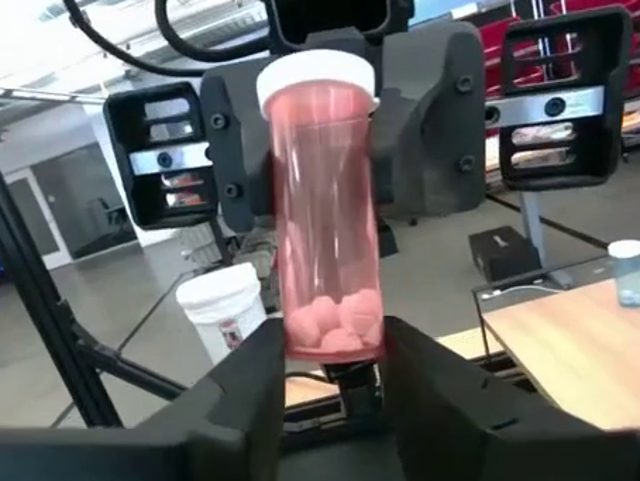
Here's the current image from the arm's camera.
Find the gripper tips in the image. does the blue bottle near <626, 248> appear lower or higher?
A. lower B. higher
B.

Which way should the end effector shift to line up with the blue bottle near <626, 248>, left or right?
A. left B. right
B.

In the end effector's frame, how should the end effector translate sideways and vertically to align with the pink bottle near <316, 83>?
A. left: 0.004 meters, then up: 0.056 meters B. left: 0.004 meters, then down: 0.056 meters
A.

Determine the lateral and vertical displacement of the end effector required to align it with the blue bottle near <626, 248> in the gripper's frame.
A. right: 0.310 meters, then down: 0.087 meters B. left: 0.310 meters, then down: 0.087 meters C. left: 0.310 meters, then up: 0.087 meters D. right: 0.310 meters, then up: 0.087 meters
A.

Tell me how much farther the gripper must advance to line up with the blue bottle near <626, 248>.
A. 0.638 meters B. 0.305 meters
B.

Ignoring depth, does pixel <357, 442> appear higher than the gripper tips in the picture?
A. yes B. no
B.

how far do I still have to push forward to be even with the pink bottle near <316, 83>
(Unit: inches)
0.6 inches

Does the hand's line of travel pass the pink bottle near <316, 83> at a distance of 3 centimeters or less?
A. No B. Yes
A.

